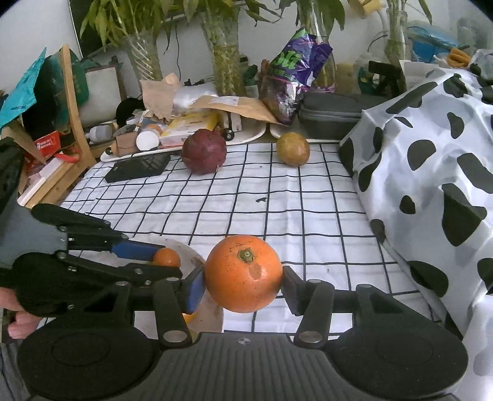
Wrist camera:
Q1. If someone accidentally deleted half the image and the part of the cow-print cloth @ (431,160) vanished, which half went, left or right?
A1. right

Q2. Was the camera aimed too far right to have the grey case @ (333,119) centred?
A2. no

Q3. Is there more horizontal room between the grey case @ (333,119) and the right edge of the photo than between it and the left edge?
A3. no

